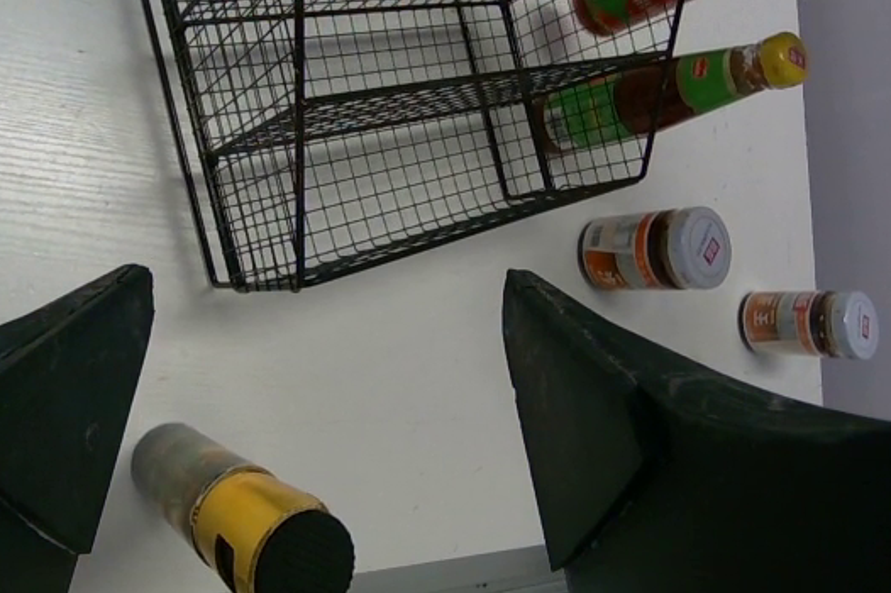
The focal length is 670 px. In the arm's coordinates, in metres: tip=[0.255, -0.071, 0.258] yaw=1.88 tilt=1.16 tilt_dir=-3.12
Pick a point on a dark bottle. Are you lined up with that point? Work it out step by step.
Dark bottle: at (603, 110)
Going straight down, the gripper lands at: (94, 309)
Offset right in the image ≈ 0.322 m
Offset up in the image ≈ 0.146 m
Image right, in the arm's axes = (cos(yaw), sin(yaw)) = (cos(1.88), sin(1.88)) = (-0.304, 0.953)
Image up, in the arm's axes = (-sin(yaw), cos(yaw)) = (-0.953, -0.304)
Move = offset right * image right + offset up * image up = 0.322 * (-0.304, 0.953) + 0.146 * (-0.953, -0.304) = (-0.237, 0.262) m
New position = tip + move = (0.255, -0.071) + (-0.237, 0.262) = (0.018, 0.191) m
Length of the move = sqrt((-0.237)^2 + 0.262^2) = 0.353 m
Lined up (within 0.02 m)? 0.353 >= 0.02, so no
